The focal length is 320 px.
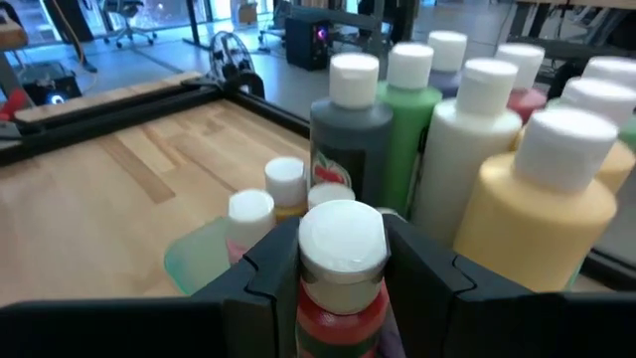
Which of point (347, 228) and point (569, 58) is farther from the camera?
point (569, 58)

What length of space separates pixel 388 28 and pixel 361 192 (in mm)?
3444

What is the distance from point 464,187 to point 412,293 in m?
0.130

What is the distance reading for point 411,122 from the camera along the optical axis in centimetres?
20.3

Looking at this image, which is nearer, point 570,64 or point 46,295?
point 46,295

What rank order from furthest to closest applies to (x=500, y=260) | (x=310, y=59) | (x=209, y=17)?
(x=209, y=17), (x=310, y=59), (x=500, y=260)

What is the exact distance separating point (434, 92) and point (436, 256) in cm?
16.2

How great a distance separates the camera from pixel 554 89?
2174mm

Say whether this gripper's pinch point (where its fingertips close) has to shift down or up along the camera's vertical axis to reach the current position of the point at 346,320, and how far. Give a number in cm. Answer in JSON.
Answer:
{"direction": "down", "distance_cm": 2.4}

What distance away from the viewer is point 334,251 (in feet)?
0.277

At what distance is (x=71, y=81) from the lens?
1.822 m

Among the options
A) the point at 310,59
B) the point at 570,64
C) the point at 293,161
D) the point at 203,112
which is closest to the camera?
the point at 293,161

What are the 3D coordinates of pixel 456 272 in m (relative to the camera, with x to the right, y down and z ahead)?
(0.029, 0.020, 0.067)

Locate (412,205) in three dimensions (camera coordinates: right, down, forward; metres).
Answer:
(0.070, 0.022, 0.232)

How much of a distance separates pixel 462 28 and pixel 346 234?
5.424 metres

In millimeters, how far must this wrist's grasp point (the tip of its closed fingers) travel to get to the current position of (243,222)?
76

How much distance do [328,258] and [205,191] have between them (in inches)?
11.45

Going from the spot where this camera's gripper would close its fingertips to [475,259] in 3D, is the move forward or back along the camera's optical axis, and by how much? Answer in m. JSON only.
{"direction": "forward", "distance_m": 0.038}

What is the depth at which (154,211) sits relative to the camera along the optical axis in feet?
1.050

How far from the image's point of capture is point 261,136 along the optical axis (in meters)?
0.450

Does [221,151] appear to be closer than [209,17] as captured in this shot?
Yes

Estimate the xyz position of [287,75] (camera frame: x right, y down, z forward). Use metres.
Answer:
(-0.287, -1.008, 3.244)

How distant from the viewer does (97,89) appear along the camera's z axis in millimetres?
2737

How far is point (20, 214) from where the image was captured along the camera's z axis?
0.315 m

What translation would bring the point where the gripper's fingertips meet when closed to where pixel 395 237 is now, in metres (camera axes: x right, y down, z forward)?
(0.012, -0.001, -0.019)

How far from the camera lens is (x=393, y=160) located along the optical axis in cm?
21.5

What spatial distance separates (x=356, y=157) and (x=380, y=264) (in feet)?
0.348
